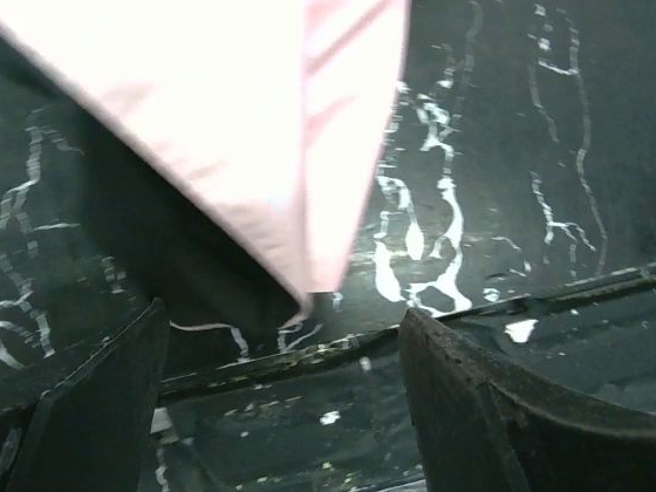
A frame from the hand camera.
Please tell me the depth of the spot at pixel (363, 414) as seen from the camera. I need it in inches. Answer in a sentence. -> Judging by eye, the spot at pixel (363, 414) is 8.9in from the camera.
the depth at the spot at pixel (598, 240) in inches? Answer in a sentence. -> The spot at pixel (598, 240) appears at a camera distance of 9.2in.
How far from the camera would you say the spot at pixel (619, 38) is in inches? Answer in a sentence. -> The spot at pixel (619, 38) lies at roughly 8.7in from the camera.
